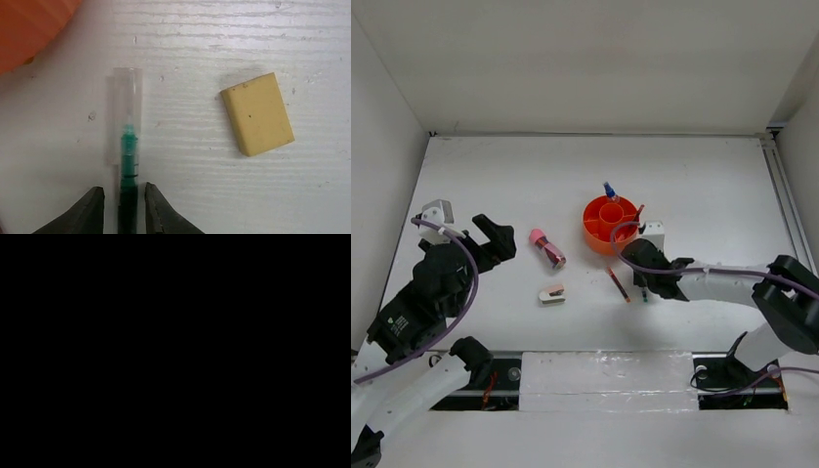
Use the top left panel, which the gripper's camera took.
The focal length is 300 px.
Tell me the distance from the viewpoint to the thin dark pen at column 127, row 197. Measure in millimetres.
About 145mm
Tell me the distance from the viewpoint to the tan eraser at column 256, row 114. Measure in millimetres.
About 135mm
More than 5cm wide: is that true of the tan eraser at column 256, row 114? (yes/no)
No
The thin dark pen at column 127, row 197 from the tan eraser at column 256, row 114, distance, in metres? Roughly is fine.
About 0.07m
